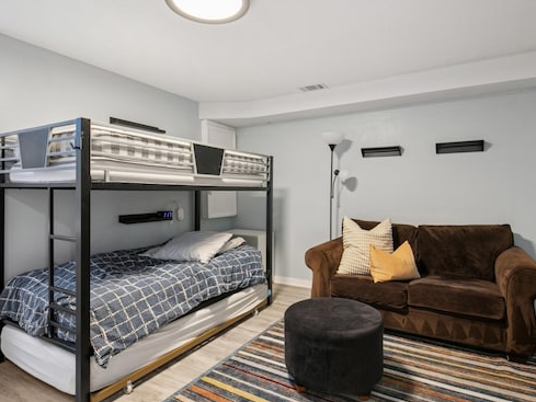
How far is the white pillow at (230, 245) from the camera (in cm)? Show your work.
Edges: (217, 252), (245, 241)
True size ≈ 31.2 cm
Size in the image = √((245 - 217)² + (252 - 241)²) = 30 px
Focal length ≈ 340 px
Distance = focal length · true size / size in the image = 340 · 31.2 / 30 = 353.6 cm
